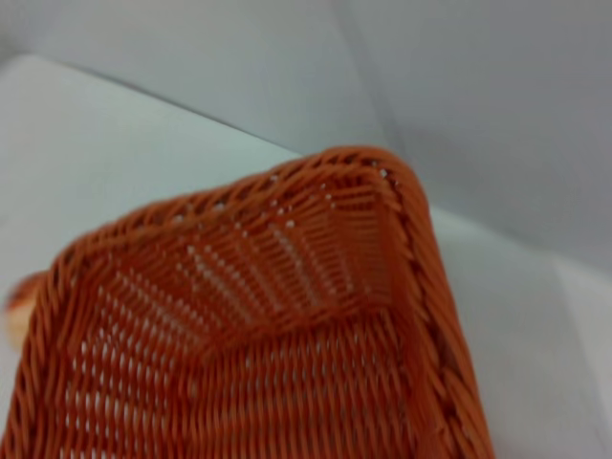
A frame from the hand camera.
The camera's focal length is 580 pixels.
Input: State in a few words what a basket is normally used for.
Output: Holding or carrying things
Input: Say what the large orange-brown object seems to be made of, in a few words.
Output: Woven wicker or rattan-like strands
Input: Say how far the spot at <534, 63> is from the spot at <301, 397>. I need it in millimetres. Format: JSON
Output: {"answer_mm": 199}
Input: How far does the spot at <301, 397> lie from the point of view of this shot, in millimetres? Format: JSON
Output: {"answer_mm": 311}
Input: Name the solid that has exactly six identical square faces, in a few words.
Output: A cube
Input: Depth ordering question: the spot at <534, 63> in front of the spot at <42, 56> relative to the camera? Format: JSON
Output: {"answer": true}
Input: Please compute the straight-line distance between the basket near <250, 363> and the spot at <315, 374>. I need it in millimetres. Format: JSON
Output: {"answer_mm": 42}
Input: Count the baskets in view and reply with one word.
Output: One
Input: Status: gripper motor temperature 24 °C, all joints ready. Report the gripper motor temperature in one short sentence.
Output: The gripper motor temperature is 24 °C.
